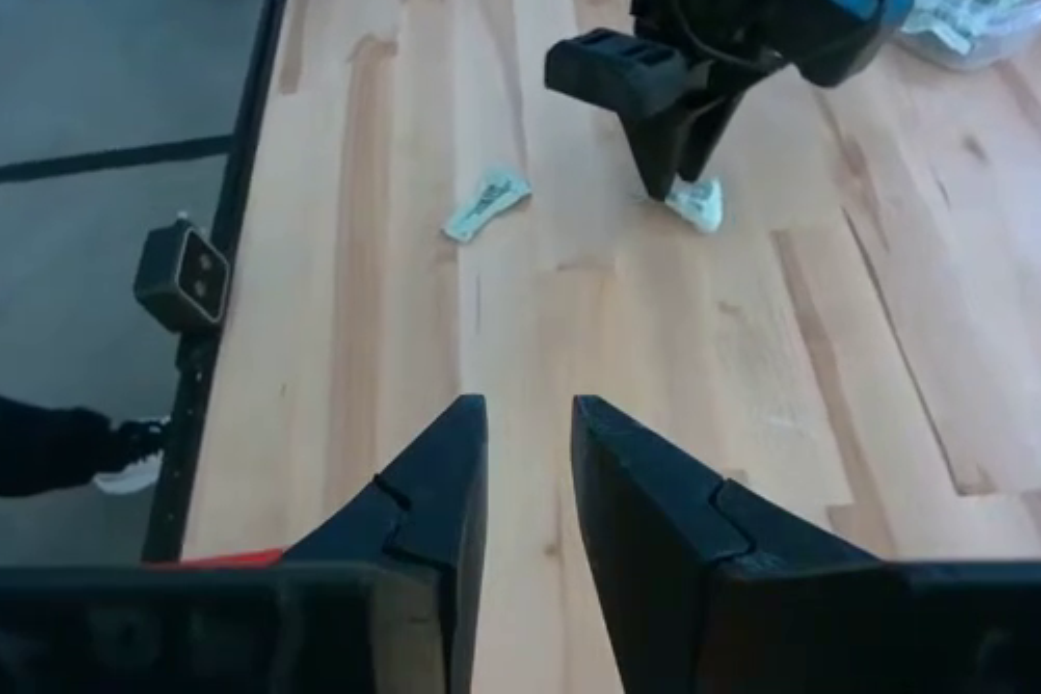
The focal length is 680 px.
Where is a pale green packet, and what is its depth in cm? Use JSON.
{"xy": [503, 188], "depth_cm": 41.8}
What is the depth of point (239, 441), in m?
0.36
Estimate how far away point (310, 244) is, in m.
0.42
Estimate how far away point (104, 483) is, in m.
1.21
